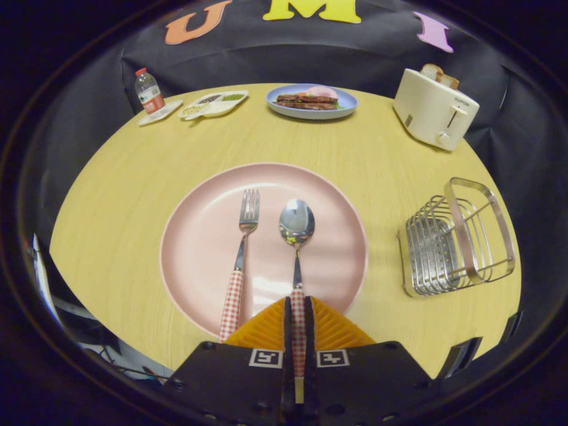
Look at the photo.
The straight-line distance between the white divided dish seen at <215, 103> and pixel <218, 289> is 0.45 meters.
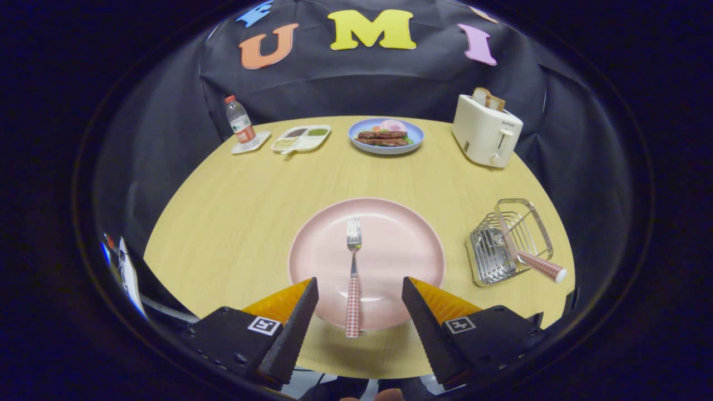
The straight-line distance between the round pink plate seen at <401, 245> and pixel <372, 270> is 0.06 meters.
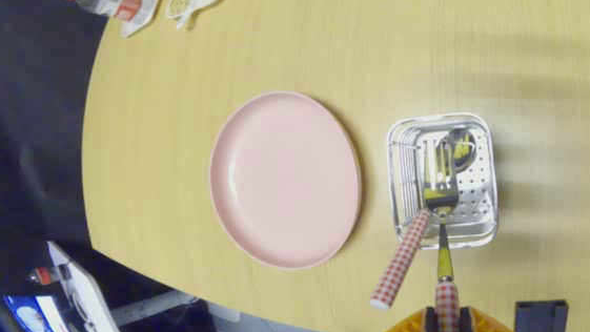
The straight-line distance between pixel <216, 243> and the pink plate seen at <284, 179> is 0.16 meters.
